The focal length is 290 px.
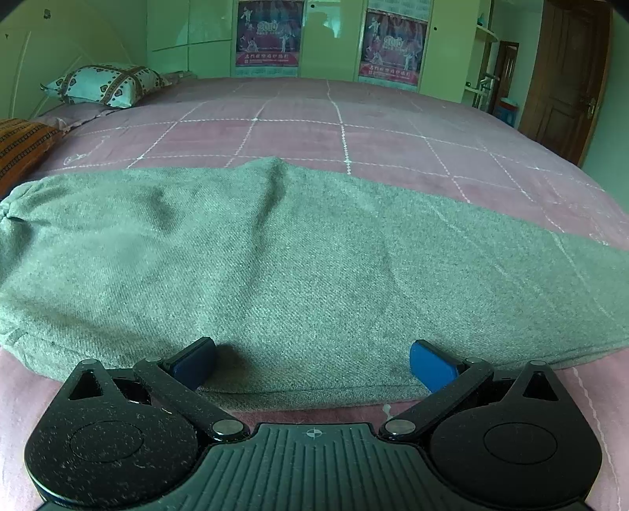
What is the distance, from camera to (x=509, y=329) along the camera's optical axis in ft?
0.53

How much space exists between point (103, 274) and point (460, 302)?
23.8 cm

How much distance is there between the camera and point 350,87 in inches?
34.75

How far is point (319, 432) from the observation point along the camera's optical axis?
6.1 centimetres

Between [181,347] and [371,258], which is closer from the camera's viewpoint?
[181,347]

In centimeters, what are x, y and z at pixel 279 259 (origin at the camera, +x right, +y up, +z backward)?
(-2.3, 0.9, -18.7)

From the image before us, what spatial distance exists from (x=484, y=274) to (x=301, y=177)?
0.597 ft

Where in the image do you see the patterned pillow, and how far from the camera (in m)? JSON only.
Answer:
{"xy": [106, 84], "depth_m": 0.531}

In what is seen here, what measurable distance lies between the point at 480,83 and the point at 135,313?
2591 mm

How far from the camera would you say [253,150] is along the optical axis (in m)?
0.34

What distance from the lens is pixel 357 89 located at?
85.9 cm

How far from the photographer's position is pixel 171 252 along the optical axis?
0.18 metres

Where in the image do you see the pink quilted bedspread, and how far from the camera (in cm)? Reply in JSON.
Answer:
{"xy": [354, 133], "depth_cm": 42.3}

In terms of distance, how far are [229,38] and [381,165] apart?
160.3cm

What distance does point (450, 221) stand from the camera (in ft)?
0.78

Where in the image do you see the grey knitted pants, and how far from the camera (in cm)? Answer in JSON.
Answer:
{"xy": [298, 252], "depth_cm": 19.4}

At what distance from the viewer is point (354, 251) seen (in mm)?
202

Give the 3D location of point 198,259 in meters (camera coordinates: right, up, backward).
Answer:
(-0.075, 0.009, -0.179)

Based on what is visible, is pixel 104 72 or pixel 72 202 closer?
pixel 72 202

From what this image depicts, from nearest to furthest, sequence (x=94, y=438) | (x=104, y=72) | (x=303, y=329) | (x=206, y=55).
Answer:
1. (x=94, y=438)
2. (x=303, y=329)
3. (x=104, y=72)
4. (x=206, y=55)
